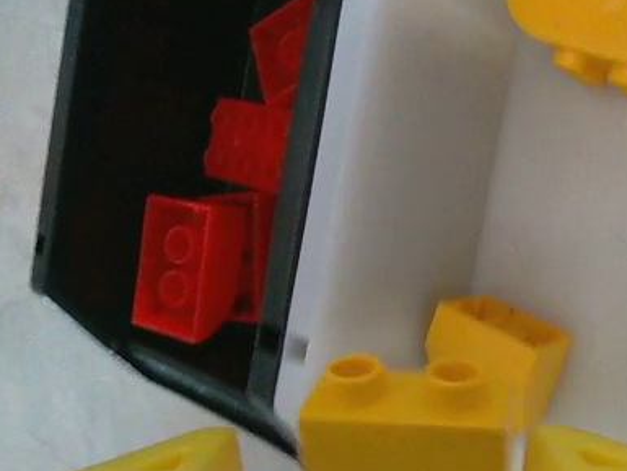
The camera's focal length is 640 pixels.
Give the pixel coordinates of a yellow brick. (403, 470)
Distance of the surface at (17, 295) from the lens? around 40.5 cm
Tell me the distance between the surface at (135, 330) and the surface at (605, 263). around 17.9 cm
